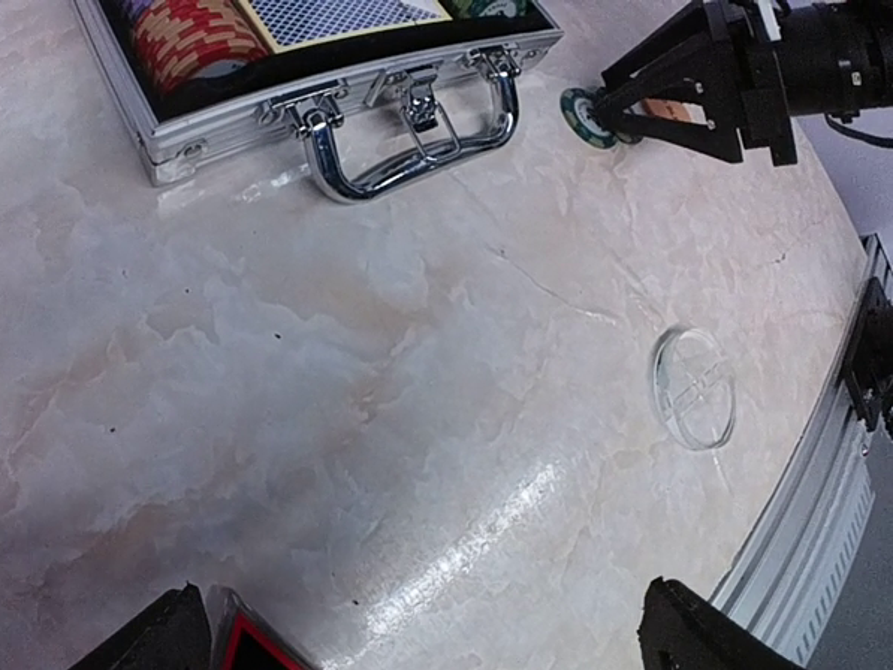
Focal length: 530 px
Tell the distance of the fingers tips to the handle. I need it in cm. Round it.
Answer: 16 cm.
